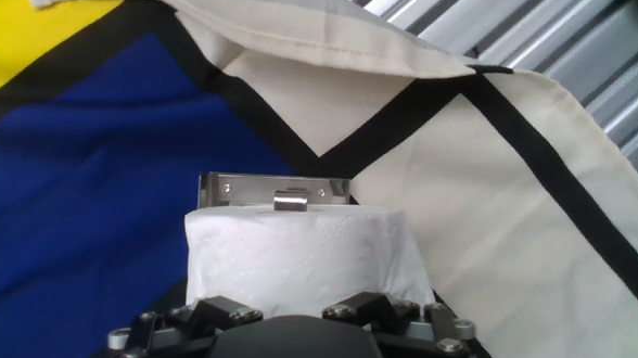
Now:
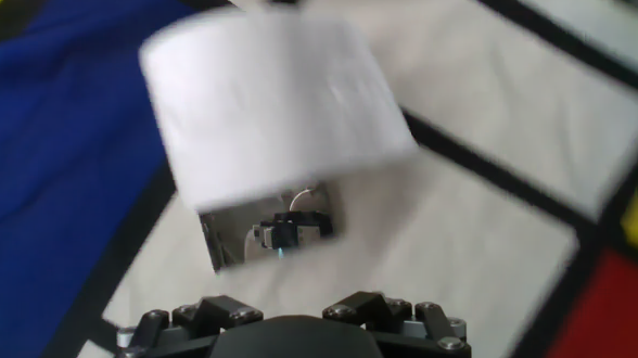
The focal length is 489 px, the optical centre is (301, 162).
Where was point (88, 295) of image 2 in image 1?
out of view
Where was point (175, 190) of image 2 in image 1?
hidden
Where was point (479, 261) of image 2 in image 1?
out of view
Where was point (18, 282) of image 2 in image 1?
out of view
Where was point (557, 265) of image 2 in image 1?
out of view
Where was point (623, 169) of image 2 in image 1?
out of view
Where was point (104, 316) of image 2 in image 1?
out of view
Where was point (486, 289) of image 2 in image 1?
out of view
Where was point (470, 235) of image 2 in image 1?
out of view
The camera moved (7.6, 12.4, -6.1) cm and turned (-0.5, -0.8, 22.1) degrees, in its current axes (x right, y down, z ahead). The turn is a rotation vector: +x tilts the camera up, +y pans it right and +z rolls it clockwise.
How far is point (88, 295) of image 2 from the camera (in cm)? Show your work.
Match in image 1: out of view, so can't triangulate
Estimated depth ≈ 39.2 cm
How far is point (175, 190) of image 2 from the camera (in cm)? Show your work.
Match in image 1: hidden, so can't triangulate
Estimated depth ≈ 39.6 cm
